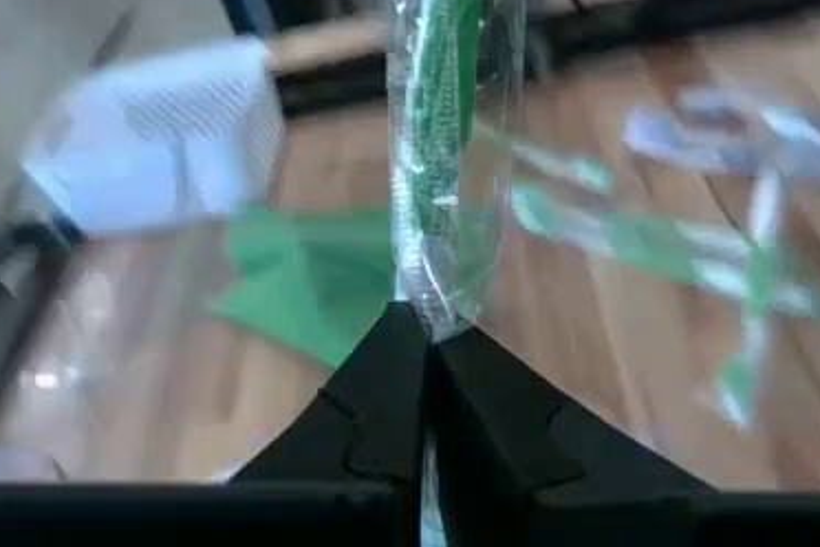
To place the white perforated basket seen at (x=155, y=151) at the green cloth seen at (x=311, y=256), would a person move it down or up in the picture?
down

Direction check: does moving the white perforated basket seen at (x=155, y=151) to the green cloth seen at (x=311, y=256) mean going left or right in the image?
right

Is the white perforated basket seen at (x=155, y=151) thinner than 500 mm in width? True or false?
true

